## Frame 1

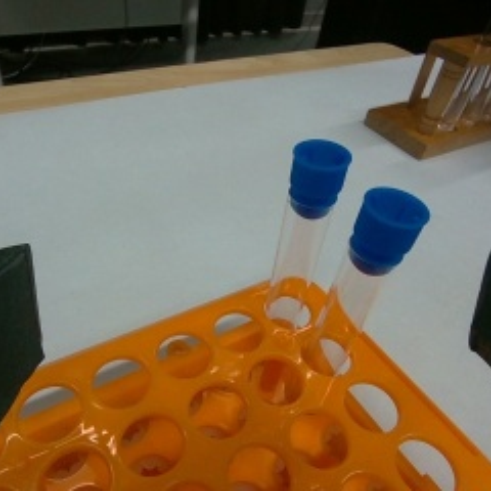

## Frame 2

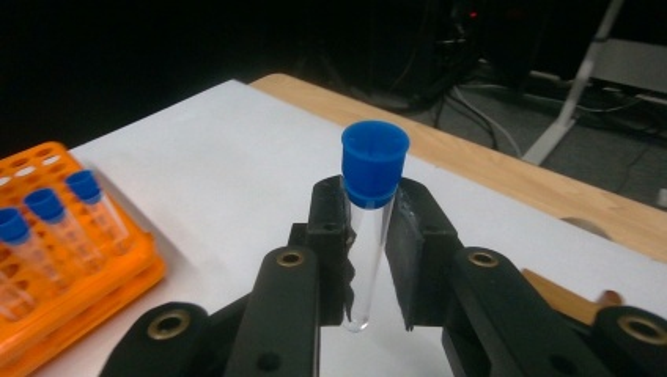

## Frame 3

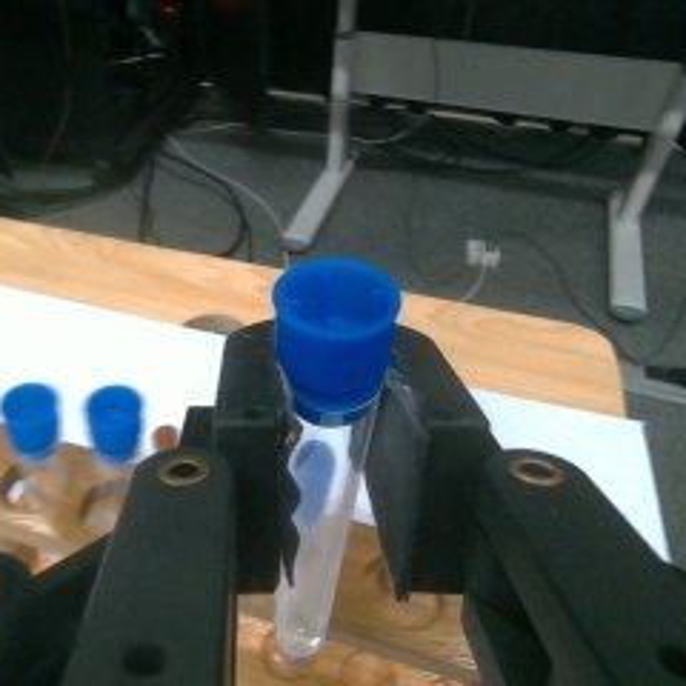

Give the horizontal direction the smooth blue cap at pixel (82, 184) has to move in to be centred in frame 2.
Right.
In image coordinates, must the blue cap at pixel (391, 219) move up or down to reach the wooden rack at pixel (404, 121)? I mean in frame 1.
Up.
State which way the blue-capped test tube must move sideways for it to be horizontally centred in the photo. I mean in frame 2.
Right.
